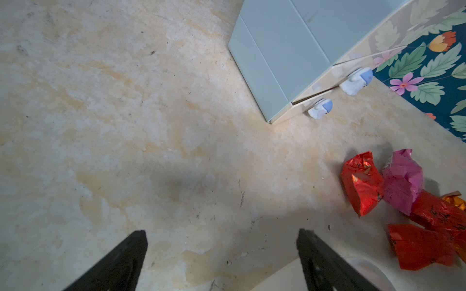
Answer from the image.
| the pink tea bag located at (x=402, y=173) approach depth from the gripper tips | 12.3 cm. |
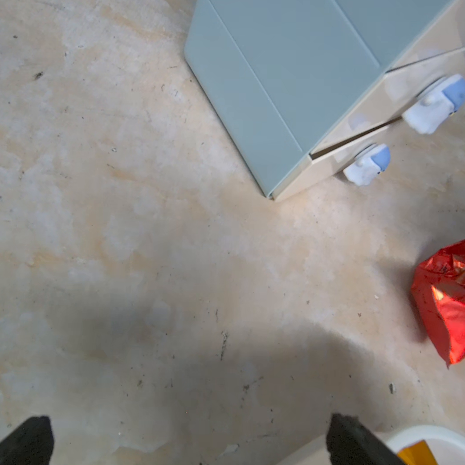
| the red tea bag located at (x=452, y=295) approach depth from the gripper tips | 10.8 cm. |
